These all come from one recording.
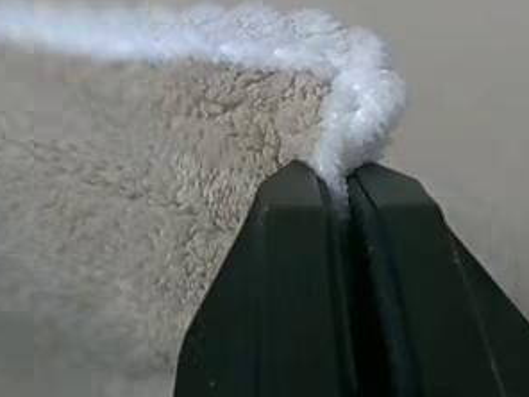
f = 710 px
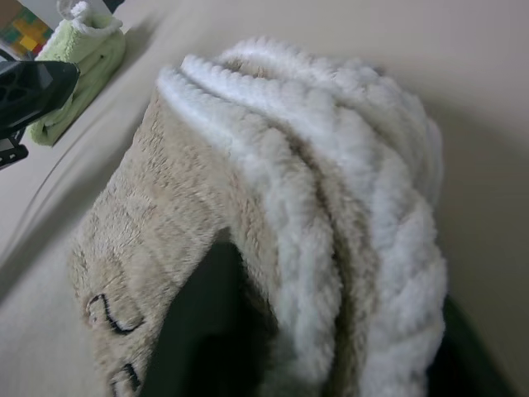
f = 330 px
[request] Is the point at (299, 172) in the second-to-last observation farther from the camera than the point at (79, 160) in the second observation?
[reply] no
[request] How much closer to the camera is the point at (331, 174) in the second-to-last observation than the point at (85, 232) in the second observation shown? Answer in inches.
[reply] 2.2
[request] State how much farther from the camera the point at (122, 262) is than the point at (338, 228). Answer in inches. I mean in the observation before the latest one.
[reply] 1.4
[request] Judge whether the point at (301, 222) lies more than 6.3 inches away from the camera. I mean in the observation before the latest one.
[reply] no
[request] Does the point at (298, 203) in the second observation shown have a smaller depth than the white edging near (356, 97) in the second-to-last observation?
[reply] yes
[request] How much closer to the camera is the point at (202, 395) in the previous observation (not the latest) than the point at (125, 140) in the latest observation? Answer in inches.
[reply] 7.8
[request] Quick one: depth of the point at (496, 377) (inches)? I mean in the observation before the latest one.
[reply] 2.5
